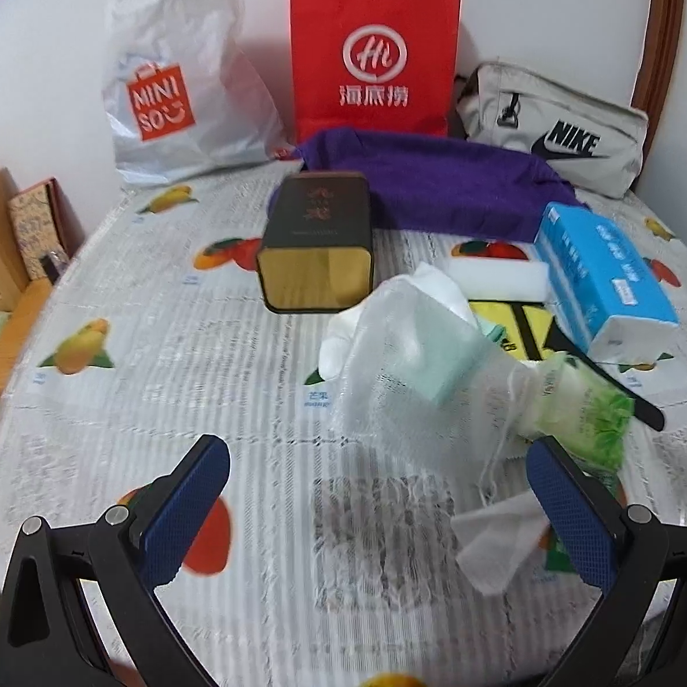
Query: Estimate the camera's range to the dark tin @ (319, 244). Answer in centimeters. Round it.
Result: 22 centimeters
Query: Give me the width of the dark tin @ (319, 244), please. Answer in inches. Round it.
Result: 3 inches
